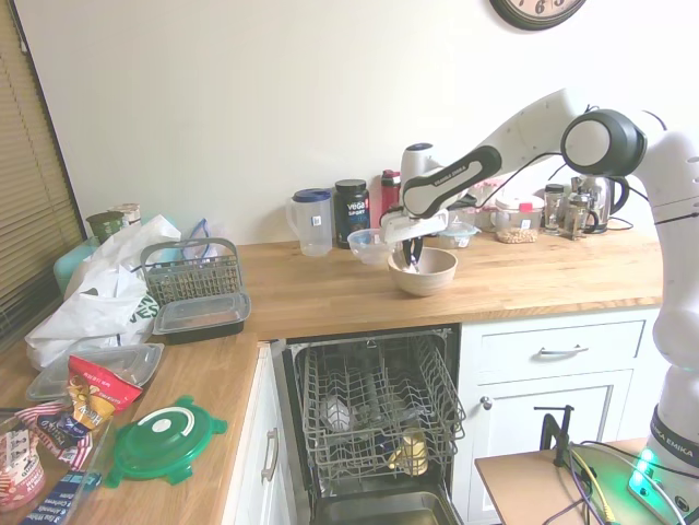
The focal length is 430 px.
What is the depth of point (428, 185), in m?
0.945
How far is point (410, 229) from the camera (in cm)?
116.3
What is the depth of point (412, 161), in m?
1.047
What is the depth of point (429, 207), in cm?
96.2
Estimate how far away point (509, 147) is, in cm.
83.1
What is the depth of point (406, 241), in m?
1.191
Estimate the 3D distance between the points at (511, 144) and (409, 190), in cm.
24.1
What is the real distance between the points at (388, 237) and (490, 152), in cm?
38.4
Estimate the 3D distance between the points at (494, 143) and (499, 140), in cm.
1.1
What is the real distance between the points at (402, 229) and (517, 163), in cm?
37.5
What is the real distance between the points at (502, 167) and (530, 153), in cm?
5.5
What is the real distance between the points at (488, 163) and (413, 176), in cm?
24.6
